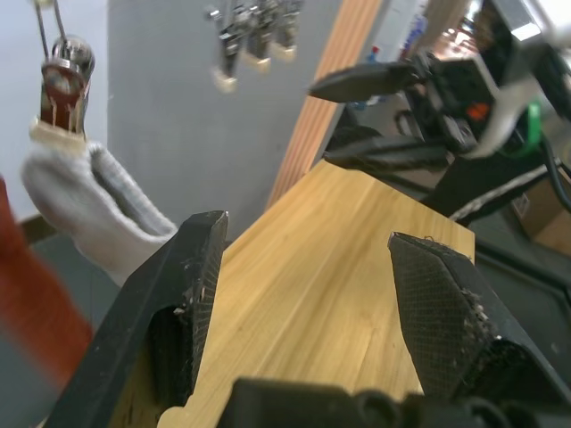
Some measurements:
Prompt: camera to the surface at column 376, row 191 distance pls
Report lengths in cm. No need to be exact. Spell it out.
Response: Fifty-eight centimetres

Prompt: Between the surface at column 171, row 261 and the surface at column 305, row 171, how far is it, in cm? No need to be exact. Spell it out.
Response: Fifty-two centimetres

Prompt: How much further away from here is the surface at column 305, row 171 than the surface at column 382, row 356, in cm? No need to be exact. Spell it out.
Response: Twenty-five centimetres

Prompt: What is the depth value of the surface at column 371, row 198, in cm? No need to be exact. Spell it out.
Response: Fifty-six centimetres

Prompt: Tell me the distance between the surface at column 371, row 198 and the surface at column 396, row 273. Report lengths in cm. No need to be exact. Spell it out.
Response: Forty-seven centimetres

